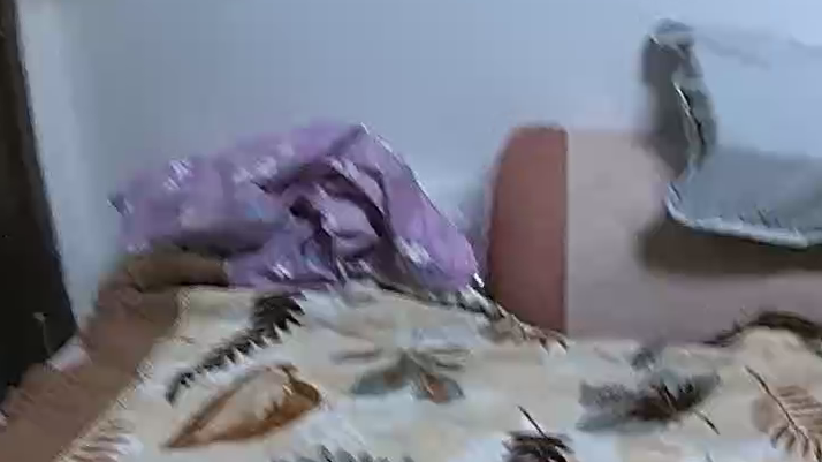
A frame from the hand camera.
Of the grey pillow at (808, 145) and the purple cloth at (310, 207), which has the smaller depth?

The grey pillow

What's the purple cloth at (310, 207)'s width?

Approx. 19.9 cm

